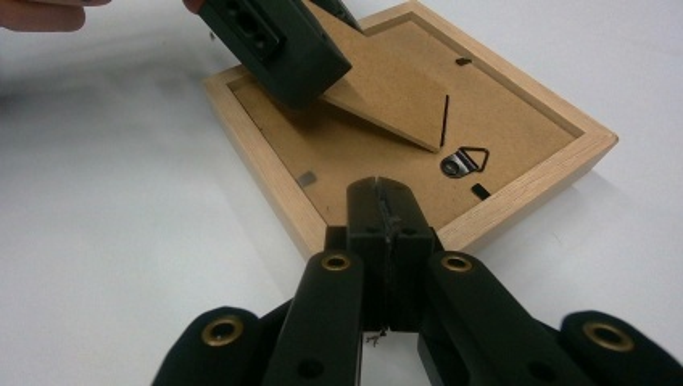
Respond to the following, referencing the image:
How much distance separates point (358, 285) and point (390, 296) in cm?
1.5

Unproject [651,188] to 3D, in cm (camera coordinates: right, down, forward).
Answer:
(13.6, -0.2, 15.2)

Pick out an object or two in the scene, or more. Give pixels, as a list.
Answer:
- metal hanger [464, 161]

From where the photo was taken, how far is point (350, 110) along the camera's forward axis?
0.12 meters

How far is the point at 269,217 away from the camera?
14.5 cm

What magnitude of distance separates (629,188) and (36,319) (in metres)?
0.24

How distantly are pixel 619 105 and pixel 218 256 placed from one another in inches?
8.29

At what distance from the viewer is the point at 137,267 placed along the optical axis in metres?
0.13

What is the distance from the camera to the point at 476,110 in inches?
5.59

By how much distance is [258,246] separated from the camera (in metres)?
0.14

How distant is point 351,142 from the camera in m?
0.13

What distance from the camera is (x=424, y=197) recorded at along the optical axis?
0.12 m

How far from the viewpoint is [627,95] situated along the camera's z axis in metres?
0.19

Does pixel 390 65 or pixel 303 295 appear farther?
pixel 390 65

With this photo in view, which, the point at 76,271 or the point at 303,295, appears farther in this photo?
the point at 76,271

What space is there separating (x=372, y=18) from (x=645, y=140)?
0.475 feet

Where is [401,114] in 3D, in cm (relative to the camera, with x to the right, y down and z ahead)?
(2.2, -2.8, 12.8)

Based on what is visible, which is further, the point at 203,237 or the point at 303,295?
the point at 203,237
